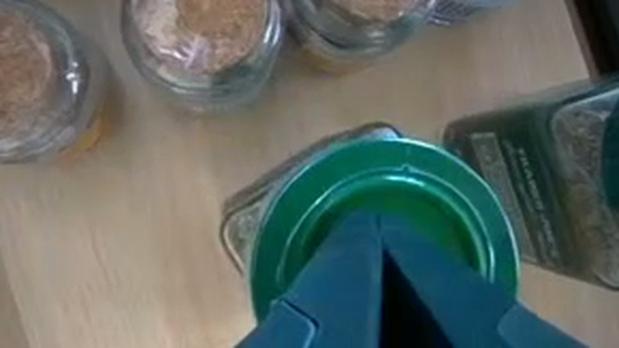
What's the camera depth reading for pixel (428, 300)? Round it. 3 inches
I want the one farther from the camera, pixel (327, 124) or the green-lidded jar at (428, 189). pixel (327, 124)
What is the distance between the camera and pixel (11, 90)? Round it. 6 inches
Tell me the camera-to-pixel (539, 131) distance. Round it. 6 inches
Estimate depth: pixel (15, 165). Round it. 8 inches
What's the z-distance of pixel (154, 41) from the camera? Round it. 6 inches
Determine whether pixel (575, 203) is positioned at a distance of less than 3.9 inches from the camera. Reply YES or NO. NO
